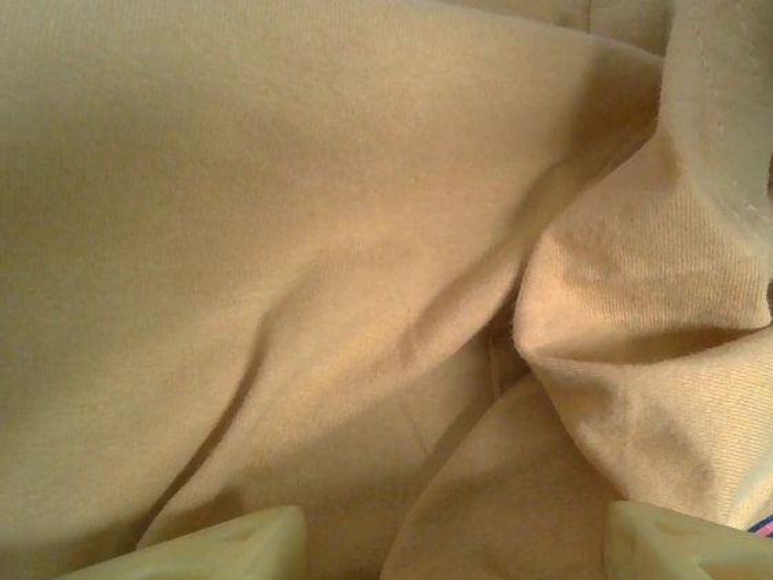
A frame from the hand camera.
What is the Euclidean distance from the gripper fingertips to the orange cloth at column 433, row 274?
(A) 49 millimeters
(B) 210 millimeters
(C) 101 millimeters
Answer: (A)
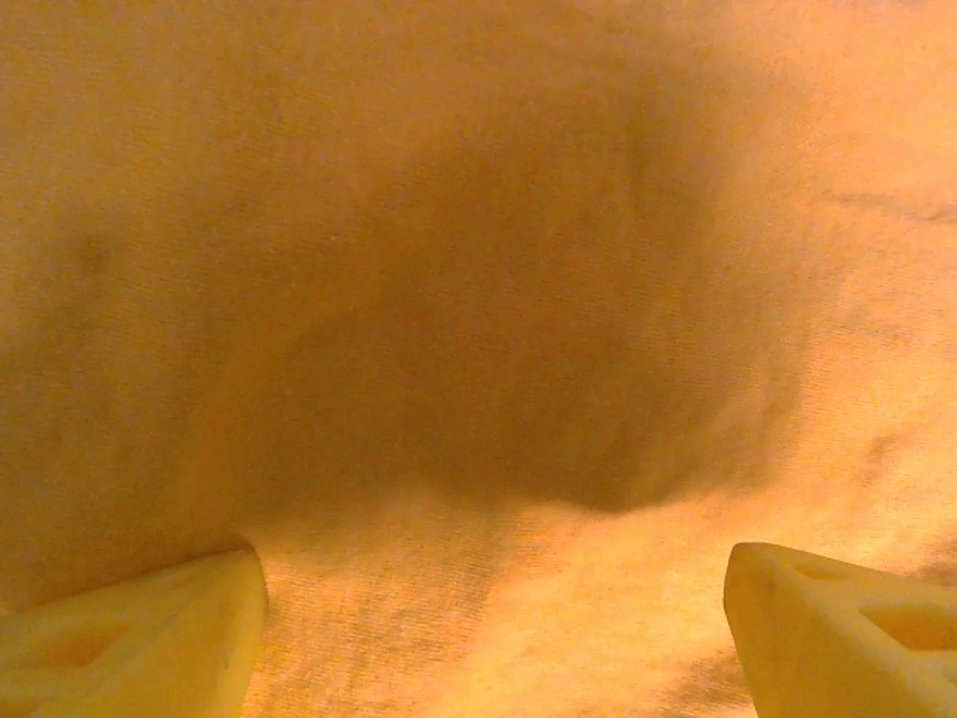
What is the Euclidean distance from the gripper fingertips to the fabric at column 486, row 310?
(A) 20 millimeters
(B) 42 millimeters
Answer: (B)
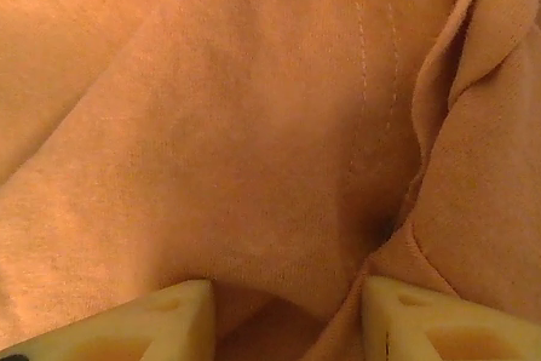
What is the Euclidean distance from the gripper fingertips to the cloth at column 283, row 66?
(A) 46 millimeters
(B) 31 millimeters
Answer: (A)
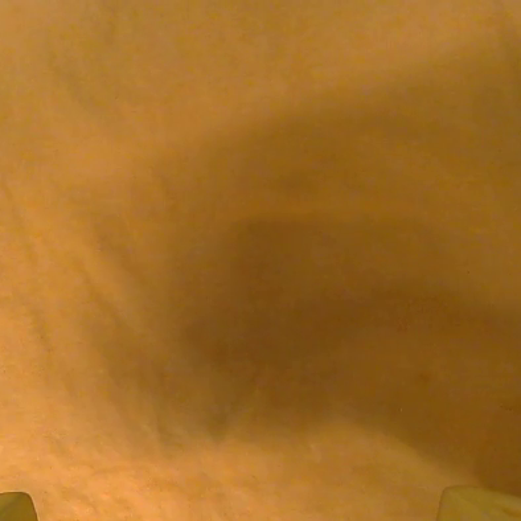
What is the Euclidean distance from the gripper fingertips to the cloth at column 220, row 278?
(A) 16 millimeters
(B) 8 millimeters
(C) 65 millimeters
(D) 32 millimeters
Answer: (C)
